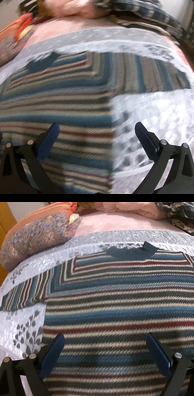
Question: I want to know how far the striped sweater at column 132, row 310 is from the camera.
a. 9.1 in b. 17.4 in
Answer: a

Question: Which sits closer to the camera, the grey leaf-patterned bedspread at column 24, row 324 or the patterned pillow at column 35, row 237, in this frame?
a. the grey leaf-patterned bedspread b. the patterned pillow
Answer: a

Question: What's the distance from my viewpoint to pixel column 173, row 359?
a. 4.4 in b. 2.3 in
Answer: b

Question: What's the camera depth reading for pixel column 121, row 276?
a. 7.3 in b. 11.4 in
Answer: b

